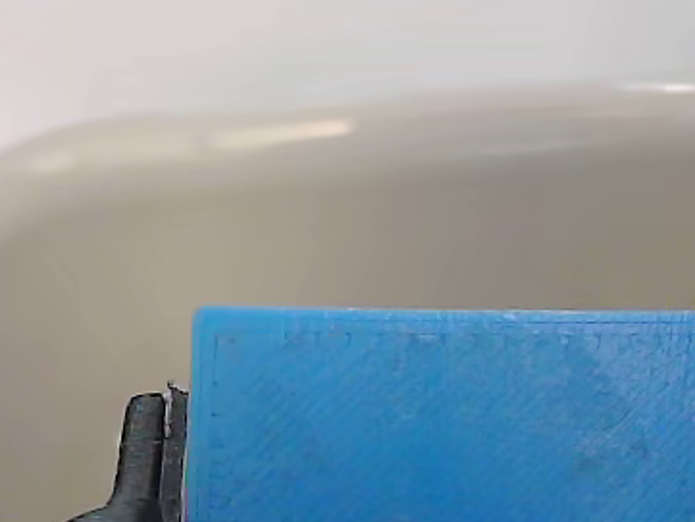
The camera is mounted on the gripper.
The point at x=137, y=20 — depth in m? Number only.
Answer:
0.322
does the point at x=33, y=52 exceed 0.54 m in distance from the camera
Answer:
No.
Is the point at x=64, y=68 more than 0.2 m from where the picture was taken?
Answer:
Yes.
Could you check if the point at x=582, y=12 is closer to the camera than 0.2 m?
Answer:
No.
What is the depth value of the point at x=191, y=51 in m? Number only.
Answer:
0.316
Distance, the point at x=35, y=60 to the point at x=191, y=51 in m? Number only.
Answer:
0.040
